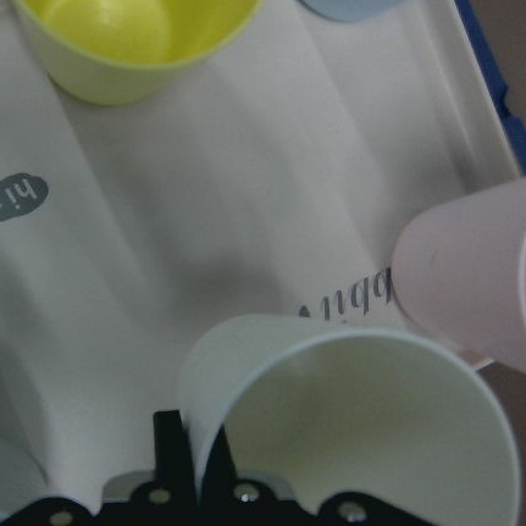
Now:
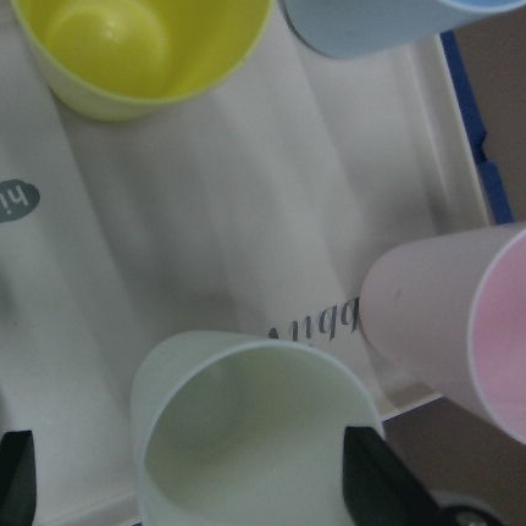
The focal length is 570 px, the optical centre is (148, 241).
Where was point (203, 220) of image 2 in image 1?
[219, 200]
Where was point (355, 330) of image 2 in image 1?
[390, 301]
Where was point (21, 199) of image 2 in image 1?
[29, 193]
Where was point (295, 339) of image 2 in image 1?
[328, 317]
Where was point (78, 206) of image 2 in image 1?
[89, 196]
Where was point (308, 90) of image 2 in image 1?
[317, 57]
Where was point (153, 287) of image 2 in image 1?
[173, 274]
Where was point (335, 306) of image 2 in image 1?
[366, 279]
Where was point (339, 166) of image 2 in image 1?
[357, 132]
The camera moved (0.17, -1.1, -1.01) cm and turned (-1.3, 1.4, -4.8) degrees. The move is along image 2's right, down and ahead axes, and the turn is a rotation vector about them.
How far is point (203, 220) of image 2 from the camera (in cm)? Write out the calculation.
In image 1: (219, 200)
Lens distortion: small
Without the rotation = (219, 200) rotated by (1.3, -1.4, 4.8) degrees = (209, 193)
Parallax in y = 193 - 220 = -27 px
Pixels from centre = 193 - 241 = -48 px
Depth = (focal length × move down - pixels from centre × move ahead) / parallax = (570 × (-1.1) - (-48) × (-1.01)) / (-27) = (-627 - 48.48) / (-27) = -675.48 / (-27) = 25.0 cm
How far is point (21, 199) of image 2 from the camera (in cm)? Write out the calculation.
In image 1: (29, 193)
Lens distortion: small
Without the rotation = (29, 193) rotated by (1.3, -1.4, 4.8) degrees = (19, 169)
Parallax in y = 169 - 199 = -30 px
Pixels from centre = 169 - 241 = -72 px
Depth = (focal length × move down - pixels from centre × move ahead) / parallax = (570 × (-1.1) - (-72) × (-1.01)) / (-30) = (-627 - 72.72) / (-30) = -699.72 / (-30) = 23.3 cm
